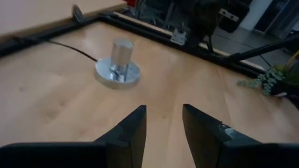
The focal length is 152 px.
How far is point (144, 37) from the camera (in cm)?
57.0
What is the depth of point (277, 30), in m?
5.109
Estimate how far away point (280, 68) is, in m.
0.466
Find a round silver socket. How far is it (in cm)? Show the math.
Position in the image: (118, 70)
Opposite edges: (117, 38), (117, 88)
Size in the image = 88 − 38 = 50 px
Actual size ≈ 10.1 cm
Distance = focal length × actual size / size in the image = 152 × 10.1 / 50 = 30.7 cm
